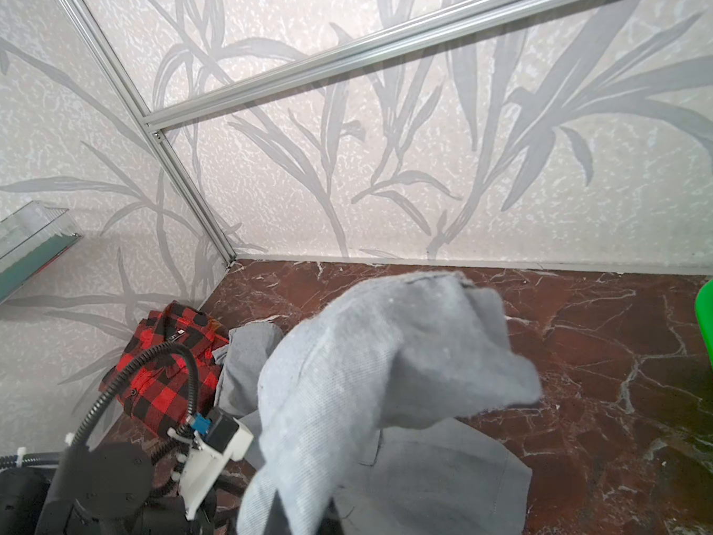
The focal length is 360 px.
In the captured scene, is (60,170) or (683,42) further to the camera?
(60,170)

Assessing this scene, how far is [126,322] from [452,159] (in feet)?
2.554

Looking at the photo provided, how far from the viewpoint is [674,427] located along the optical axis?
45.9 centimetres

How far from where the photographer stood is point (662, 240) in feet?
2.027

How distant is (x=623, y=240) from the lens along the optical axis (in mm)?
637

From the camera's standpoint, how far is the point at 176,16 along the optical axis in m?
0.623

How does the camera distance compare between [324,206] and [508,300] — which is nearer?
[508,300]

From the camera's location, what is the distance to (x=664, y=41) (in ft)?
1.559

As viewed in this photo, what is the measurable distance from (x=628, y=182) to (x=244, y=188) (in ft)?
2.327

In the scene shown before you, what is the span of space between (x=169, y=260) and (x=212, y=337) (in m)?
0.324

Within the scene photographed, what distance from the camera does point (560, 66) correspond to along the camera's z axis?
51.6 centimetres

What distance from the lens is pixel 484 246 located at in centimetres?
72.7

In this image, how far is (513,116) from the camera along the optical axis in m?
0.571

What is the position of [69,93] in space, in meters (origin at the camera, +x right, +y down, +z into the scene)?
(-0.588, -0.335, 0.660)

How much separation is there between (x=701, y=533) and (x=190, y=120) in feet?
3.170

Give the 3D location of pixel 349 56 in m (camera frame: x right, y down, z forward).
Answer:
(-0.017, -0.292, 0.552)

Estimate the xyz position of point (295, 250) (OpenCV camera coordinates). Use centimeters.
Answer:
(-17.2, -3.9, 93.8)

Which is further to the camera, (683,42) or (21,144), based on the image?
(21,144)

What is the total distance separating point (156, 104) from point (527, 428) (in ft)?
2.982

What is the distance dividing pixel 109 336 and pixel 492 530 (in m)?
0.804

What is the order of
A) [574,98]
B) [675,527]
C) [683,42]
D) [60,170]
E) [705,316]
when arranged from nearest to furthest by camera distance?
1. [675,527]
2. [705,316]
3. [683,42]
4. [574,98]
5. [60,170]

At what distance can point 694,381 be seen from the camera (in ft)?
1.607

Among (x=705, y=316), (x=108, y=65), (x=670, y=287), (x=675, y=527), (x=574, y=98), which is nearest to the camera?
(x=675, y=527)
